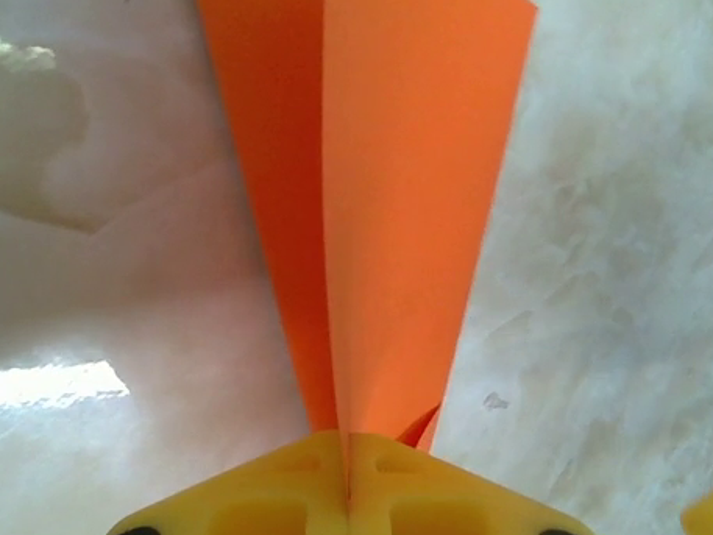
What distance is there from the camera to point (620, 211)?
0.202m

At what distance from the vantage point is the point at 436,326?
16.1 cm

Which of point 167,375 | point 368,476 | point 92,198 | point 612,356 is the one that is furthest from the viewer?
point 612,356

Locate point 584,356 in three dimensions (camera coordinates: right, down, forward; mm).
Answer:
(81, 32, 222)

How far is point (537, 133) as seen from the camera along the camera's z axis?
0.162 metres

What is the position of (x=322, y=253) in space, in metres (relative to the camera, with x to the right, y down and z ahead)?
(-0.007, -0.003, 0.126)

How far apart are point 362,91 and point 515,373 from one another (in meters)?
0.115

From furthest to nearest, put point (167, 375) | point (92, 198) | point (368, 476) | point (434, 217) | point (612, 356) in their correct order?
point (612, 356) > point (434, 217) > point (167, 375) > point (92, 198) > point (368, 476)

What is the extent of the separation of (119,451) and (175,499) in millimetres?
54

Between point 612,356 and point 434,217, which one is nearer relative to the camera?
point 434,217

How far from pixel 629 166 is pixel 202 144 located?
0.147 meters

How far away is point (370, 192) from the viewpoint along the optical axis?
129mm

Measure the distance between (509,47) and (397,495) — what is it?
0.110m

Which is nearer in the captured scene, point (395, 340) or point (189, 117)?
point (189, 117)

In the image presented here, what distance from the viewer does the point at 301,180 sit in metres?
0.117

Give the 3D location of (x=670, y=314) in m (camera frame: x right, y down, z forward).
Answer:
(0.130, 0.019, 0.256)

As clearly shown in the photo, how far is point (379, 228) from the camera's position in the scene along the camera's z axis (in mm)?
134

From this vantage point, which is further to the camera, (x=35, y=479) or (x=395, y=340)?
(x=395, y=340)

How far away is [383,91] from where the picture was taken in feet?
0.403

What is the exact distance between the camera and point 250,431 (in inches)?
5.41

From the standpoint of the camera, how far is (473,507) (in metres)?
0.071

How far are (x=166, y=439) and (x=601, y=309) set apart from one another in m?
0.157

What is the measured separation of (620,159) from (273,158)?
0.126 m
